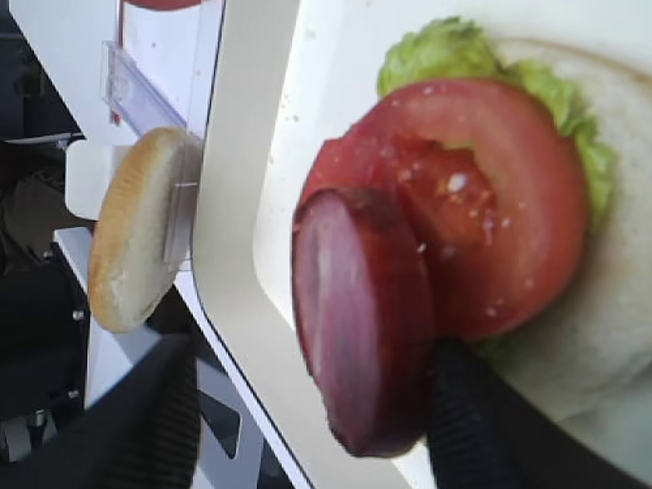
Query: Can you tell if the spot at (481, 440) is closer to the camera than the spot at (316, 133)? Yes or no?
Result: yes
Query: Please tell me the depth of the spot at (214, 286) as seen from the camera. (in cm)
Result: 26.4 cm
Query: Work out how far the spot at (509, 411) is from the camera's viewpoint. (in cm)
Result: 9.1 cm
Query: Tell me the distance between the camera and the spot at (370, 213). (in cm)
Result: 12.3 cm
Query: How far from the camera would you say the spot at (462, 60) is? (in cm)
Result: 13.7 cm
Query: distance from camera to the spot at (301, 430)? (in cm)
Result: 22.0 cm
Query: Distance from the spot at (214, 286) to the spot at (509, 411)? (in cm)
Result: 18.7 cm
